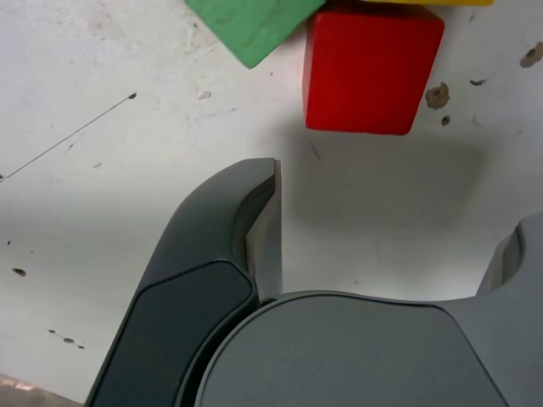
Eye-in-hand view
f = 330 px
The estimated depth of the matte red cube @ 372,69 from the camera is 11.1 cm.
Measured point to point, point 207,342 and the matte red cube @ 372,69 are 9.8 cm apart.
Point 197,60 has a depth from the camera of 14.8 cm.
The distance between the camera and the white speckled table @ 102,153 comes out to 18.4 cm.
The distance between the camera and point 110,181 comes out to 19.8 cm.
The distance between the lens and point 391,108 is 12.0 cm.
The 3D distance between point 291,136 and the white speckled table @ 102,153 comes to 10.6 cm.
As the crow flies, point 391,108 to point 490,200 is 11.9 cm.
